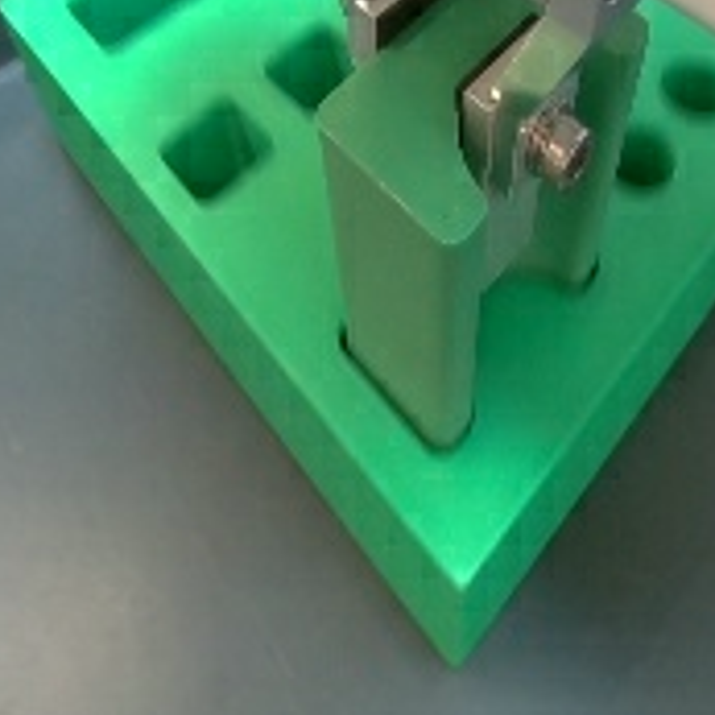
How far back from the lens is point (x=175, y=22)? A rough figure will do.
21 centimeters

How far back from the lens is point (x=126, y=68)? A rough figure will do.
21 centimeters

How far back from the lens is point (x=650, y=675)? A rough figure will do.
16 centimeters

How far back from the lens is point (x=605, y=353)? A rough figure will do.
15 centimeters

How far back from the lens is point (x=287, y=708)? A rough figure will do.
17 centimeters

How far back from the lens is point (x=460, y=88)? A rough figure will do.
11 centimeters

